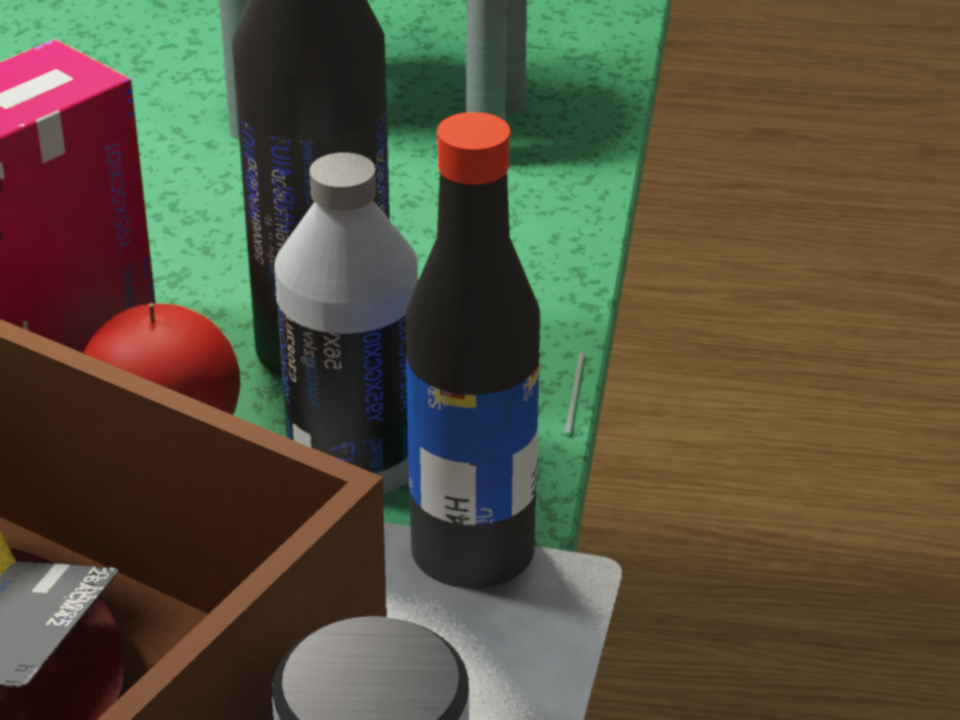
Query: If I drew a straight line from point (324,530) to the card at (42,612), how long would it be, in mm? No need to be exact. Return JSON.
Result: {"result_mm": 142}
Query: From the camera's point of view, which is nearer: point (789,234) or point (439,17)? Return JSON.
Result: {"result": "point (439,17)"}
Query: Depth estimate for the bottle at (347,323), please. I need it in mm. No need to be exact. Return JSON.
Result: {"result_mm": 965}
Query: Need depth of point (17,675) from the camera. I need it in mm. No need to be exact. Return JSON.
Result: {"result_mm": 841}
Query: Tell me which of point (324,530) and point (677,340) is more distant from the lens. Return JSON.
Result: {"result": "point (677,340)"}
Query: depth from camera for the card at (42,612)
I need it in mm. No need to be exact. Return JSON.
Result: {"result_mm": 881}
